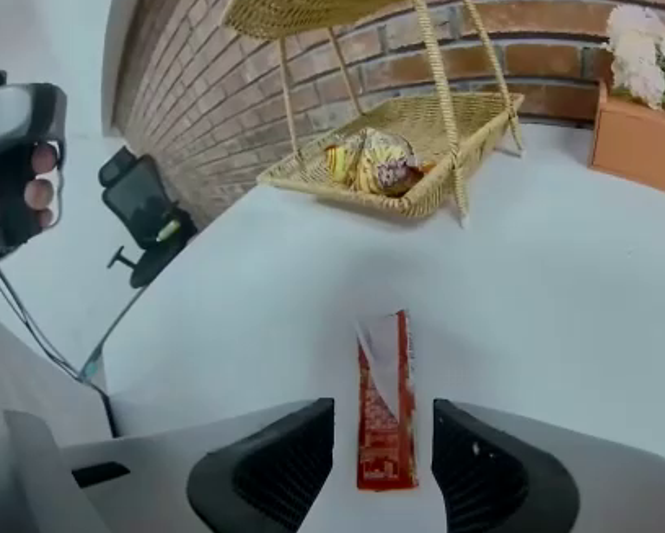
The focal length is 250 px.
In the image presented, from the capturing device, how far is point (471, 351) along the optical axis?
0.369 feet

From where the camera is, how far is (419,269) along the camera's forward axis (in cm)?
16.7

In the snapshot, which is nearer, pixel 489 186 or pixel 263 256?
pixel 489 186

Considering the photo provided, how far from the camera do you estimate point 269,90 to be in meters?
0.56

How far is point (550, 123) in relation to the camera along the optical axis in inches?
9.79

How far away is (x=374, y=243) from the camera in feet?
0.68

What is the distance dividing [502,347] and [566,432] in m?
0.06

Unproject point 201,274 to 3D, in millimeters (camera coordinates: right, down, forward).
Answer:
(-168, 9, 306)

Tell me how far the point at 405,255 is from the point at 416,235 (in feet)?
0.08

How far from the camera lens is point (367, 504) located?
84 mm

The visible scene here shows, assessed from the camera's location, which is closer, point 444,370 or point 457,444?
point 457,444

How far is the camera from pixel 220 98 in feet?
2.27

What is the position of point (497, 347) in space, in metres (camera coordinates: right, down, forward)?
(0.085, 0.043, 0.107)

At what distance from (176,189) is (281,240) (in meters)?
1.99

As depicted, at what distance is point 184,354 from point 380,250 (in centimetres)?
20.2

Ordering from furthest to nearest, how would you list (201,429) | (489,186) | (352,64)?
(352,64) > (489,186) > (201,429)

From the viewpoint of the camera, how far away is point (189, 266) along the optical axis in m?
0.34
